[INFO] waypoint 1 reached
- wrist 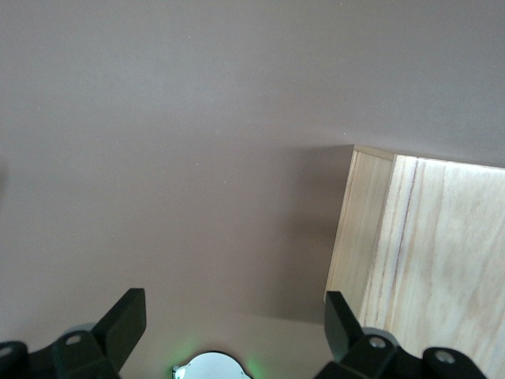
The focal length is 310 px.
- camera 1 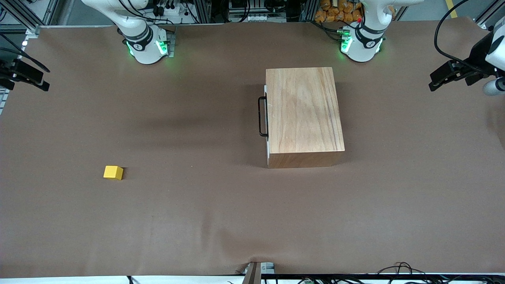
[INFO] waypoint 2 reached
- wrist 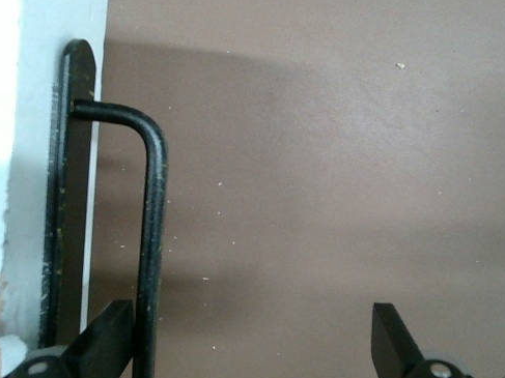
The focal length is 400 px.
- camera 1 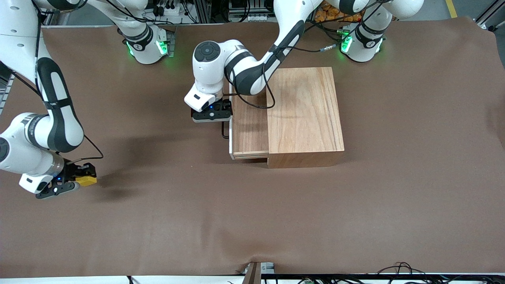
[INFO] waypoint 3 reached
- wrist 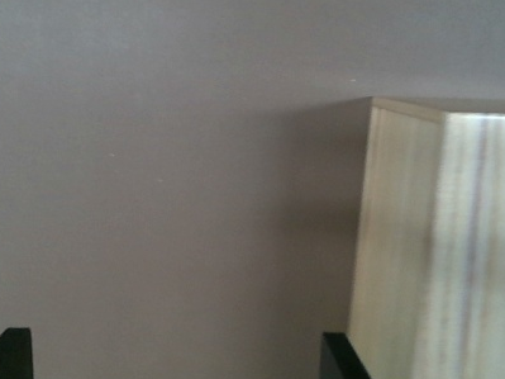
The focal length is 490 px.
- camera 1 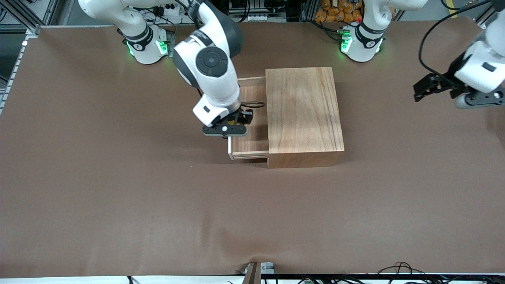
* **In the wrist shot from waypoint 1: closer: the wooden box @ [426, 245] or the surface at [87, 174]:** the wooden box @ [426, 245]
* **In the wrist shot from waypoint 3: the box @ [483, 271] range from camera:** 16.2 inches
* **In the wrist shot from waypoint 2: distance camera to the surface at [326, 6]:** 11.4 inches
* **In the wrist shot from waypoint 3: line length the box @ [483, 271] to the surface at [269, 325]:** 12.2 inches
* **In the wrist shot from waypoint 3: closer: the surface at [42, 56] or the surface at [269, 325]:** the surface at [42, 56]
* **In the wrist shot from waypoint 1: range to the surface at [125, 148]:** 24.8 inches
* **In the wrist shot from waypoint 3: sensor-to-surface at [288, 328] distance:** 25.6 inches
